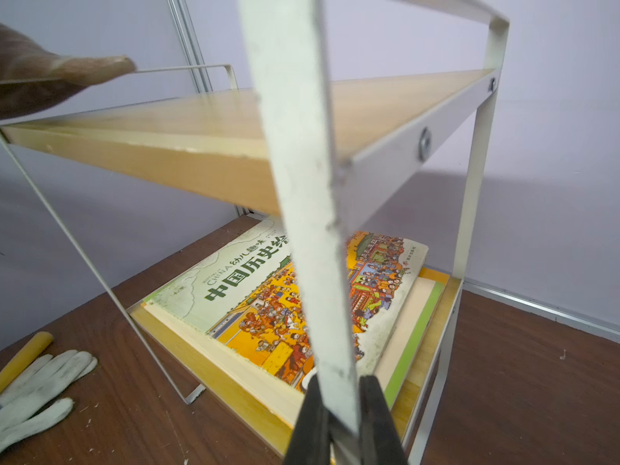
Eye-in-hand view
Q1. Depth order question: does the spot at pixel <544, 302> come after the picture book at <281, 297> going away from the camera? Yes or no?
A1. yes

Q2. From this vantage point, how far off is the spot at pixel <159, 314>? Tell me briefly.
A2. Approximately 26.6 centimetres.

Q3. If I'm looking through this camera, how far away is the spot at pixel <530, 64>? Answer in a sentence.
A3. Its depth is about 30.3 centimetres.

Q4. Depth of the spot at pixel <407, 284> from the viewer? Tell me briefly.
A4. Around 25.3 centimetres.

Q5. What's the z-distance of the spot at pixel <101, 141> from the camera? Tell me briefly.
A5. 10.5 centimetres from the camera.

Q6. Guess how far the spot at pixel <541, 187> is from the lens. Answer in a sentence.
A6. Its depth is about 35.1 centimetres.

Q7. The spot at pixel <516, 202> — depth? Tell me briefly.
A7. Somewhere near 37.9 centimetres.

